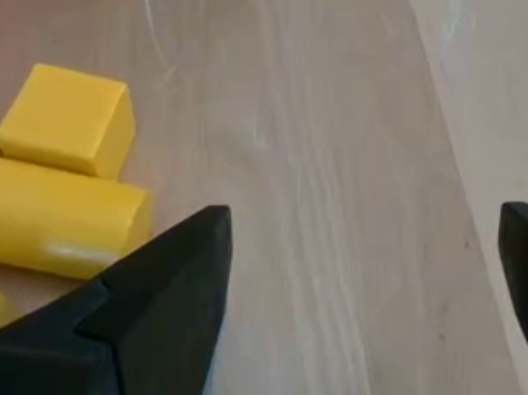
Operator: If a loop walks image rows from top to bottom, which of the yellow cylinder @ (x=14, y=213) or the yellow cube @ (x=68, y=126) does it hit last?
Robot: The yellow cylinder
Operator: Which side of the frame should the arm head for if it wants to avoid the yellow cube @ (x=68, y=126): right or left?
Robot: Right
